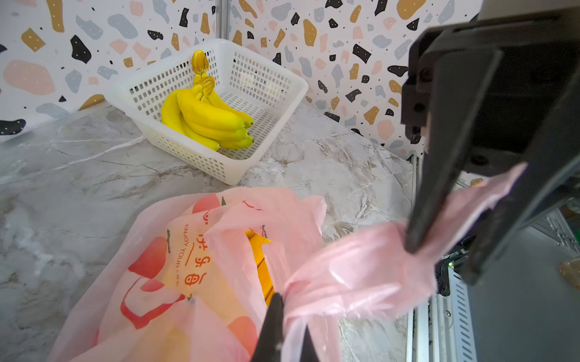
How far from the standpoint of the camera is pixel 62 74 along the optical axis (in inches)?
14.79

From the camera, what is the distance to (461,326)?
377 mm

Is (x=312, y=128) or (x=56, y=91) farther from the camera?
(x=312, y=128)

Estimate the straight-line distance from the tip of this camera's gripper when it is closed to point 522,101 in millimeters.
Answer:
134

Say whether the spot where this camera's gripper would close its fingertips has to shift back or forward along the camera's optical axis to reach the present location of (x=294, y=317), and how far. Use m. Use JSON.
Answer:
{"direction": "back", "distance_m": 0.020}

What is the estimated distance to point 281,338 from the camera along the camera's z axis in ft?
0.22

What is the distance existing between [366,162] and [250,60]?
0.41 meters

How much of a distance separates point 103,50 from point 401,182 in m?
0.76

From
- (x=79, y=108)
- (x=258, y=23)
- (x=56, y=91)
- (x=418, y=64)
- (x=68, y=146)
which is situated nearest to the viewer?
(x=418, y=64)

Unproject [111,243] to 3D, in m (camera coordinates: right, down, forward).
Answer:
(-0.249, 0.074, 0.290)

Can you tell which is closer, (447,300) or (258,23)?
(447,300)

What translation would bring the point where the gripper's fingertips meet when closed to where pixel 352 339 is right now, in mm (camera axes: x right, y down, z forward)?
(100, 166, 215)

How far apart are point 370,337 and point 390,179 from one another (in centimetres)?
37.8

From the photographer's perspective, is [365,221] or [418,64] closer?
[418,64]

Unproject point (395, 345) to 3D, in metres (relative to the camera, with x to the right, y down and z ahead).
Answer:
(0.175, 0.236, 0.325)

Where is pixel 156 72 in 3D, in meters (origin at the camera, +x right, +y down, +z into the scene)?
(-0.242, -0.201, 0.378)

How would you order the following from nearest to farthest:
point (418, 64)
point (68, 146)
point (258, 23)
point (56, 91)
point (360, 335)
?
point (418, 64)
point (360, 335)
point (68, 146)
point (56, 91)
point (258, 23)

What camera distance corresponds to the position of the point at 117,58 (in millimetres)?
443

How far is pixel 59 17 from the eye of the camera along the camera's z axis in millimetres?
341

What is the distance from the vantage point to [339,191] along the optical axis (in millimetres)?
482

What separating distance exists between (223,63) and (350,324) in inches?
24.10

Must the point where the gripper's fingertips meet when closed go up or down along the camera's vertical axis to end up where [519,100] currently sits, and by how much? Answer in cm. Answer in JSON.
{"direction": "up", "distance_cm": 8.7}

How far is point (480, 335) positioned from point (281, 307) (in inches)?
20.43

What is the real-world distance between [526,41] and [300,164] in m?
0.42

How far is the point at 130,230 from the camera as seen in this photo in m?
0.28

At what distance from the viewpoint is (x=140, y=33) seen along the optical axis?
0.46 meters

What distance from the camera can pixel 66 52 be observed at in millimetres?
367
